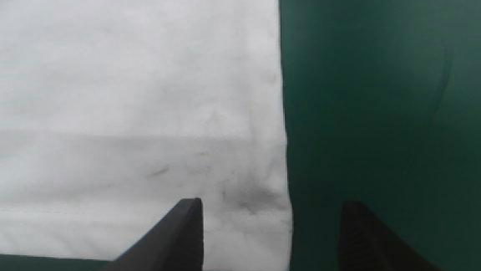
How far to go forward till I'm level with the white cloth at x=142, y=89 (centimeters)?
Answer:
3.2 cm forward.
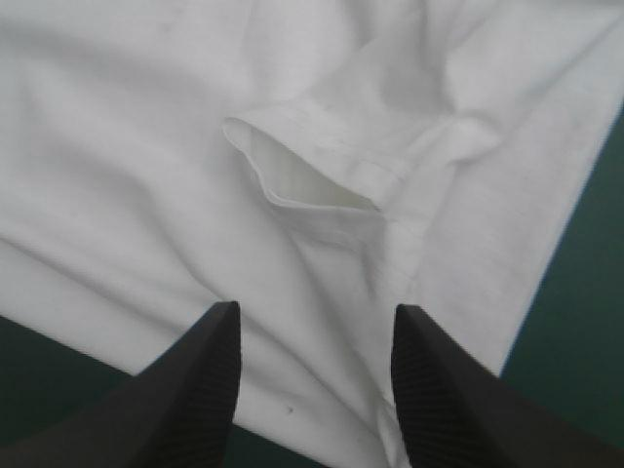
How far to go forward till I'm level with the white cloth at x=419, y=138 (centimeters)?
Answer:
10.1 cm forward.
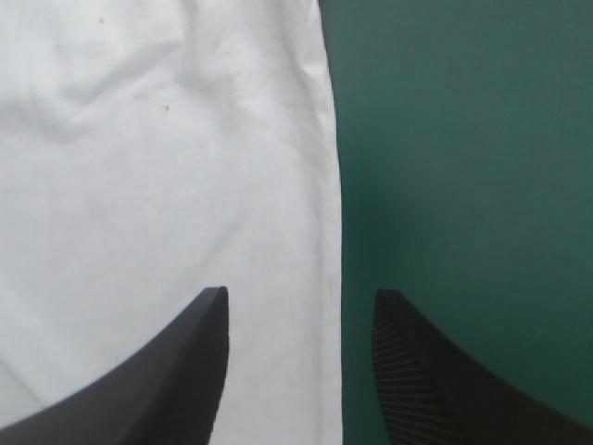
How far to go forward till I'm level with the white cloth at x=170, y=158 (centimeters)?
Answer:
12.6 cm forward.
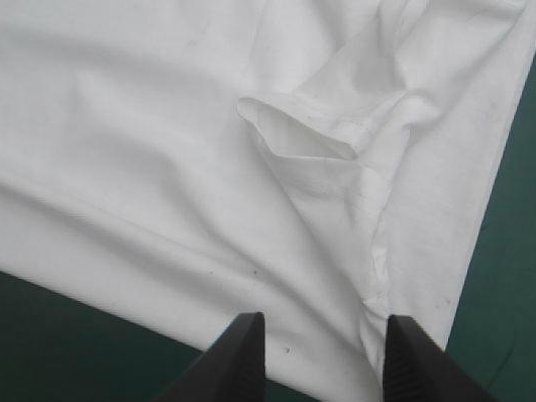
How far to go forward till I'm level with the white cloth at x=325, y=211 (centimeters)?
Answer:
16.9 cm forward.
